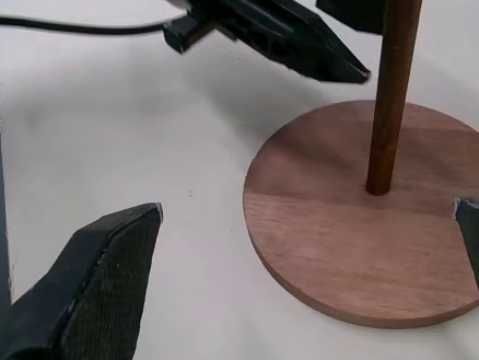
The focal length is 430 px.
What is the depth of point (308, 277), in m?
0.19
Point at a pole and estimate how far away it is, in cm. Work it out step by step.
Position in the image: (399, 46)
Opposite edges: (380, 50), (413, 55)
Apparent size = √((413 − 380)² + (55 − 50)²) = 33 px
True size ≈ 1.2 cm
Depth = focal length × true size / apparent size = 430 × 1.2 / 33 = 15.6 cm
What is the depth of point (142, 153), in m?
0.27
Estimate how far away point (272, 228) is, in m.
0.21
